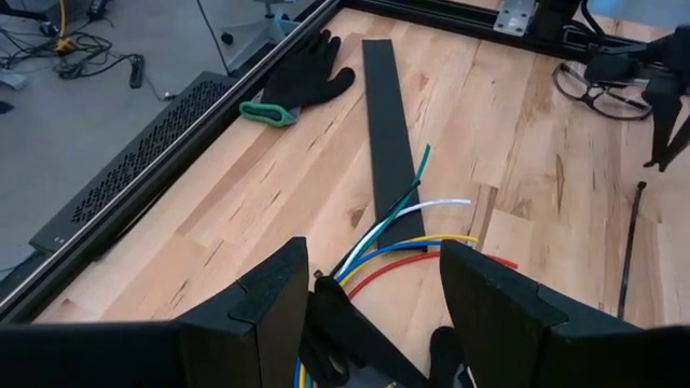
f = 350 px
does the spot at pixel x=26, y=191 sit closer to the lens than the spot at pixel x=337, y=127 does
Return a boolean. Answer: False
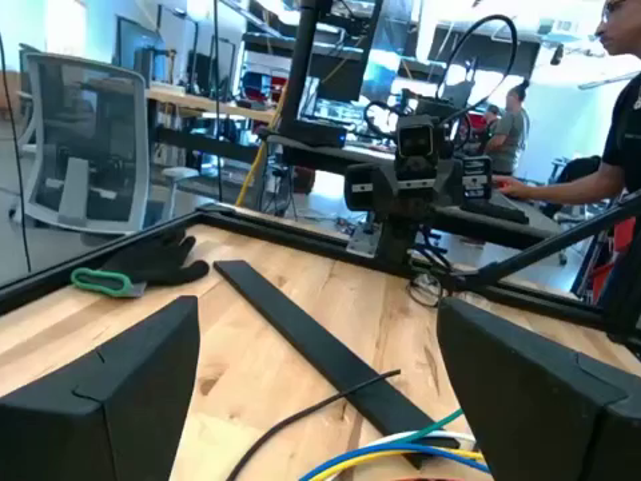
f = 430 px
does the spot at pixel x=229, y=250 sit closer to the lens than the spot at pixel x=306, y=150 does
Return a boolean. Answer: True
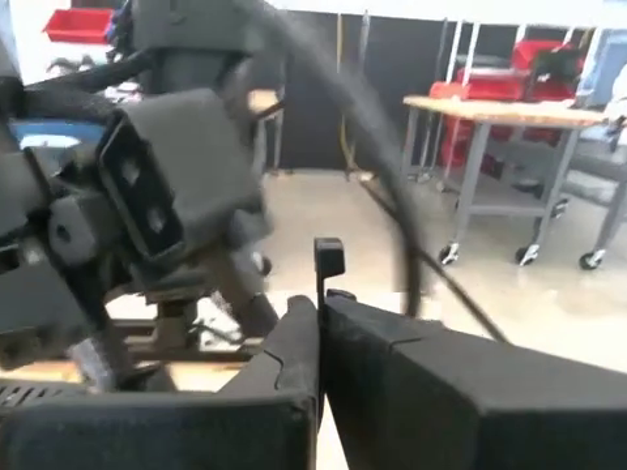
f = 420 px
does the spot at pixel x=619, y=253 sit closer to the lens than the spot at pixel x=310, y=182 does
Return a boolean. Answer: True
